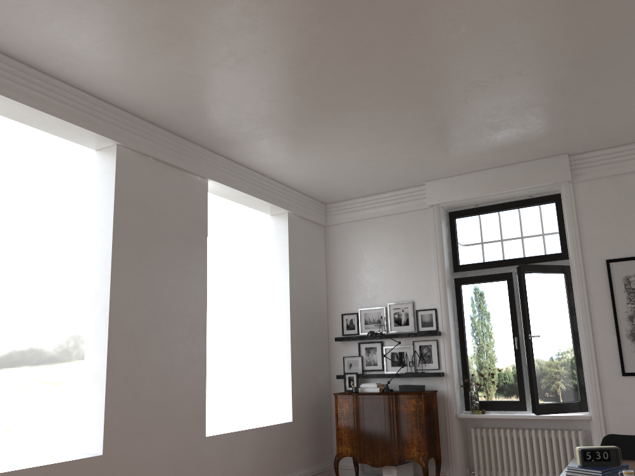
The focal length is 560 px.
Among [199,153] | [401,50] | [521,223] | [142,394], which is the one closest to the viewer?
[401,50]

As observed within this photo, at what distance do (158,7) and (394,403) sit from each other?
5.07 meters

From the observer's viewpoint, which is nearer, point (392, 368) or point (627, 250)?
point (627, 250)

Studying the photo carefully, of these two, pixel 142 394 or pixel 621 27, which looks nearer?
pixel 621 27

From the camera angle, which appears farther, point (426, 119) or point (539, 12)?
point (426, 119)

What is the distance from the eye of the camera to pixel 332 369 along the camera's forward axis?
8097mm

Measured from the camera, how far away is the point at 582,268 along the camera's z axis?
6630 mm

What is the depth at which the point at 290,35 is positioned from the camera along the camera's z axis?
4.28 metres

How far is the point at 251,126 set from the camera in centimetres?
583

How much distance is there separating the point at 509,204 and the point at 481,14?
385 centimetres

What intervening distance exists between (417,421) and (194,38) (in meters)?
4.90

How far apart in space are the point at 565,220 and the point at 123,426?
17.9ft

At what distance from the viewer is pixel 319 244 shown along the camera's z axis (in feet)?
27.5

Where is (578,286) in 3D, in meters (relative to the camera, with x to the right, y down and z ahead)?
(3.08, 0.57, 6.62)

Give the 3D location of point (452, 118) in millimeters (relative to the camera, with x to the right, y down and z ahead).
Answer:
(1393, -1227, 5796)

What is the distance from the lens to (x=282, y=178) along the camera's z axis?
741 cm

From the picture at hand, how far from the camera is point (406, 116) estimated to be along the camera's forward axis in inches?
225

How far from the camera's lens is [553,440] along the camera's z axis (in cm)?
657

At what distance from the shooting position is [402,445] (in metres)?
6.71

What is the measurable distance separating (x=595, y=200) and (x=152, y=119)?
5137mm

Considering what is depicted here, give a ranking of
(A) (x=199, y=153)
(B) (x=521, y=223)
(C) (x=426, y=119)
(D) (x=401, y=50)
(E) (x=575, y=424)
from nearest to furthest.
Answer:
1. (D) (x=401, y=50)
2. (C) (x=426, y=119)
3. (A) (x=199, y=153)
4. (E) (x=575, y=424)
5. (B) (x=521, y=223)

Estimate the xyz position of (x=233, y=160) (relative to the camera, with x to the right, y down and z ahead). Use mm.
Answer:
(-1000, -928, 6738)

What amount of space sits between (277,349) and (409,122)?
11.3 feet
